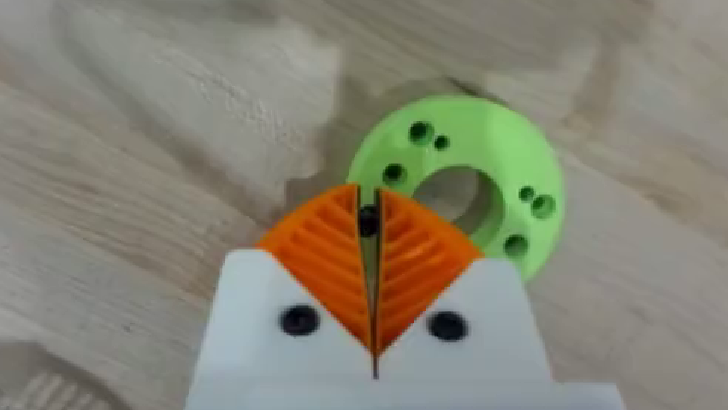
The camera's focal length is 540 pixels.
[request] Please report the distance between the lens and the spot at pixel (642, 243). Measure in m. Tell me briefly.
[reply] Measured from the camera, the spot at pixel (642, 243) is 0.259m away.
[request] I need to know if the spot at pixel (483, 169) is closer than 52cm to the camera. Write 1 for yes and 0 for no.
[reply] 1
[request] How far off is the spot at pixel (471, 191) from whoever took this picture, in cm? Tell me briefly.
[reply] Relative to the camera, the spot at pixel (471, 191) sits at a depth of 24.2cm.
